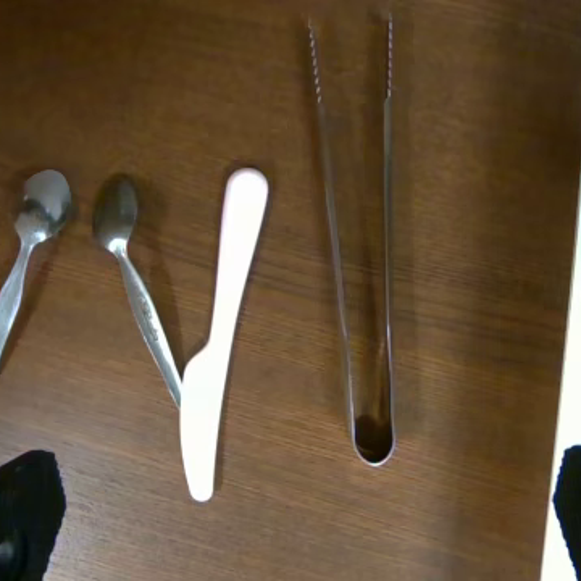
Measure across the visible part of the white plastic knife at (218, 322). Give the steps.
True size ≈ 17.0 cm
Opposite edges: (188, 484), (247, 168)
Size in pixels = √((247 − 188)² + (484 − 168)²) = 321 px
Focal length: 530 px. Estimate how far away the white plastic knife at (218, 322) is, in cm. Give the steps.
Distance from the camera = focal length × true size / size in pixels = 530 × 17.0 / 321 = 28.1 cm
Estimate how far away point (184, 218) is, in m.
0.282
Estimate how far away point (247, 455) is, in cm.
27.5
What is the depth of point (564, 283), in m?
0.267
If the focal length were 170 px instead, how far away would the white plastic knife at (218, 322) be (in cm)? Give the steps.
Distance from the camera = focal length × true size / size in pixels = 170 × 17.0 / 321 = 9.0 cm
